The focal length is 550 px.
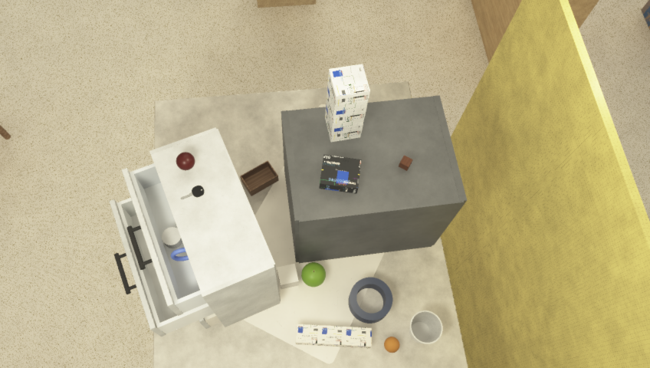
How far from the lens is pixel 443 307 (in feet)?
4.850

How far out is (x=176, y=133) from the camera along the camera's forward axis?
165.4cm

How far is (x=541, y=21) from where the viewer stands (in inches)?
54.76

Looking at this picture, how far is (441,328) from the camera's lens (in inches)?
54.34

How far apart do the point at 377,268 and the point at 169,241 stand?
1.878 feet

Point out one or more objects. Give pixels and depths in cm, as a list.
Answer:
- cap [172,238]: 123.8 cm
- cup [425,327]: 145.1 cm
- block [287,276]: 144.5 cm

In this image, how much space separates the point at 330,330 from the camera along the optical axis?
140.6 centimetres

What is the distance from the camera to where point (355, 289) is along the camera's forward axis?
1439 millimetres

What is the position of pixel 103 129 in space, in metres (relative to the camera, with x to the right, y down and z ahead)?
(-1.033, -0.252, 2.582)

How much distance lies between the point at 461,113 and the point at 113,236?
1.703 meters

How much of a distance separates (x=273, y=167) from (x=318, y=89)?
303 millimetres

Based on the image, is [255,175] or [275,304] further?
[255,175]

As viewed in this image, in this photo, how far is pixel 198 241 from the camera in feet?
3.753

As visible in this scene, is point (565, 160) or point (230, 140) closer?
point (565, 160)

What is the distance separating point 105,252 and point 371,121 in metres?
1.532

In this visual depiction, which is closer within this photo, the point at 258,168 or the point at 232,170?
the point at 232,170

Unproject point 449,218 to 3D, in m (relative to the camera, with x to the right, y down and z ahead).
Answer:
(0.300, 0.084, 1.337)

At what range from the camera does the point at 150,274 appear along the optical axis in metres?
1.349
